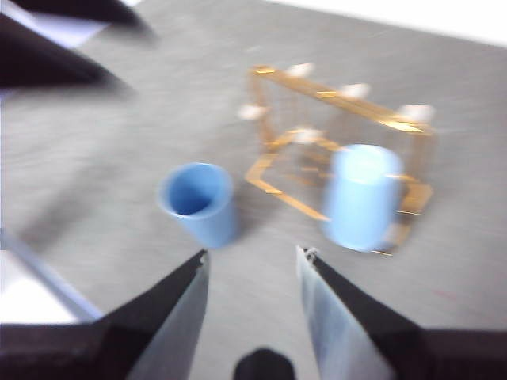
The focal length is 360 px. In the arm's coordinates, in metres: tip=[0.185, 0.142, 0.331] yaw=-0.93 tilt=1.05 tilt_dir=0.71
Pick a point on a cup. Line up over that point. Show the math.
Cup: pixel (196, 191)
Spot straight below the gripper: below the picture
Gap right in the picture: about -0.113 m
Gap up in the picture: about 0.233 m
Picture right, in the arm's axes = (cos(yaw), sin(yaw)) = (cos(-0.93), sin(-0.93)) = (0.598, -0.802)
Picture up, in the arm's axes = (-sin(yaw), cos(yaw)) = (0.802, 0.598)
Move = gap right * picture right + gap up * picture up = -0.113 * (0.598, -0.802) + 0.233 * (0.802, 0.598) = (0.119, 0.230) m
Goal = tip + move = (0.185, 0.142) + (0.119, 0.230) = (0.304, 0.372) m
Distance to move = sqrt(0.119^2 + 0.230^2) = 0.259 m
Lined up before moving (within 0.02 m)? 0.259 >= 0.02, so no
